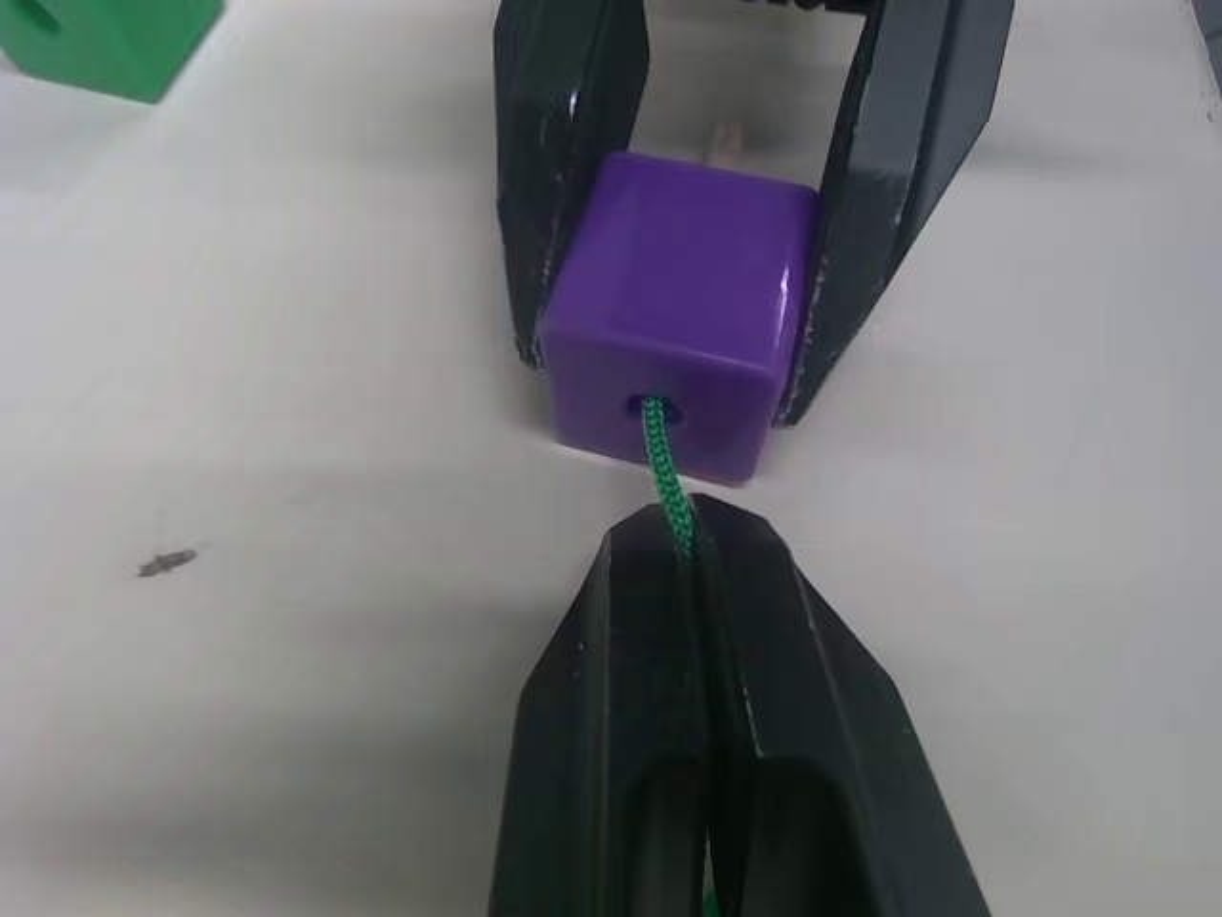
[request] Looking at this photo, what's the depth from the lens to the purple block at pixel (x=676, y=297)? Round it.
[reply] It's 9 cm away.
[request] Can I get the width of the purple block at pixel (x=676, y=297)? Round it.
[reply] Probably around 3 cm.
